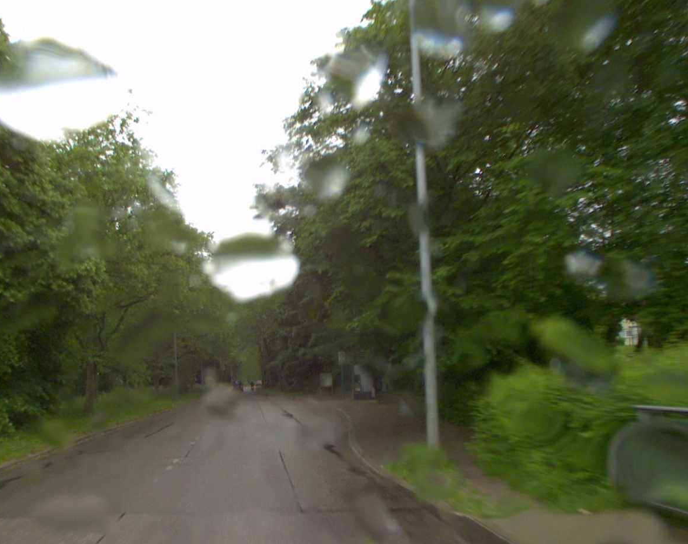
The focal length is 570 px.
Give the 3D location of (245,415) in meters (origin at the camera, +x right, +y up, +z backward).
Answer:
(-4.61, -6.45, -25.28)

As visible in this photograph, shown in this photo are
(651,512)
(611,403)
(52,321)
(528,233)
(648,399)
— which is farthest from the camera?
(52,321)

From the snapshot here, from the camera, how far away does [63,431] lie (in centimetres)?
1615

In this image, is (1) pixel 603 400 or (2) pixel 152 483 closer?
(1) pixel 603 400

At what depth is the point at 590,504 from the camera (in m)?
5.72

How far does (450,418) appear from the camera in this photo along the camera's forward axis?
55.0 ft

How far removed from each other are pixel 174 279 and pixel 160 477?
17.6 m

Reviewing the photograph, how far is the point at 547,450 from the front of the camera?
684 centimetres

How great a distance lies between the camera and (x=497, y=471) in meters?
8.01

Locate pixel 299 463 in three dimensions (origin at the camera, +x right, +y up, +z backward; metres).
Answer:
(-0.86, -3.56, -10.41)

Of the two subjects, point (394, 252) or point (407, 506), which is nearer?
point (407, 506)

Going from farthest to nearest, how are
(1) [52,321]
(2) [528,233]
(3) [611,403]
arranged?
(1) [52,321] > (2) [528,233] > (3) [611,403]

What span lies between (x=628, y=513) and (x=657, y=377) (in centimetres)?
134

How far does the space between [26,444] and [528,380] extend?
11732mm

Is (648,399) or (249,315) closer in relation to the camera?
(648,399)

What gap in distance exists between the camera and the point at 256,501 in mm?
6997

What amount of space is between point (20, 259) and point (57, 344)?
406 cm

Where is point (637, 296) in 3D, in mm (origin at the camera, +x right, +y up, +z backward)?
(4750, -503, -10587)

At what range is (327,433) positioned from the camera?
56.2 ft

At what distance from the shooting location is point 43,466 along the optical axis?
34.1 ft

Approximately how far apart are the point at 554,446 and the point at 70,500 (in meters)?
6.26

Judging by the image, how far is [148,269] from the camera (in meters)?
24.1

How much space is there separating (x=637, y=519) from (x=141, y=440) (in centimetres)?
1314
